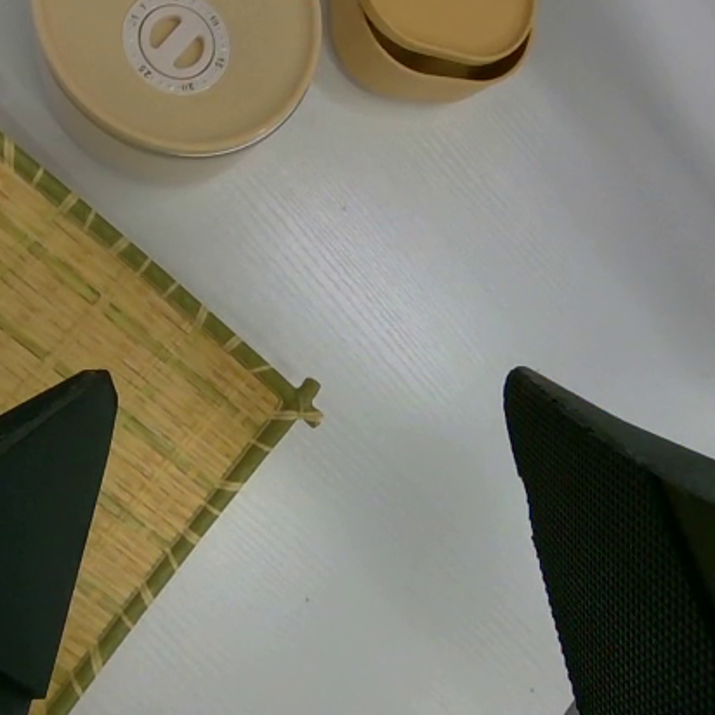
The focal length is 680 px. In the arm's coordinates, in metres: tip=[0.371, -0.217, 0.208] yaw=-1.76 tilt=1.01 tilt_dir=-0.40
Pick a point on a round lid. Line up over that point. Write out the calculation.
Round lid: pixel (176, 7)
Where the gripper would land: (187, 377)
Error right in the image ≈ -0.016 m
Error up in the image ≈ 0.148 m
Image right, in the arm's axes = (cos(yaw), sin(yaw)) = (cos(-1.76), sin(-1.76)) = (-0.188, -0.982)
Image up, in the arm's axes = (-sin(yaw), cos(yaw)) = (0.982, -0.188)
Move = error right · image right + error up · image up = -0.016 · (-0.188, -0.982) + 0.148 · (0.982, -0.188) = (0.148, -0.012) m
Goal = tip + move = (0.371, -0.217) + (0.148, -0.012) = (0.519, -0.229) m
Distance to move = √(0.148² + (-0.012)²) = 0.148 m
Lined up to begin with (within 0.02 m)? 0.148 ≥ 0.02, so no
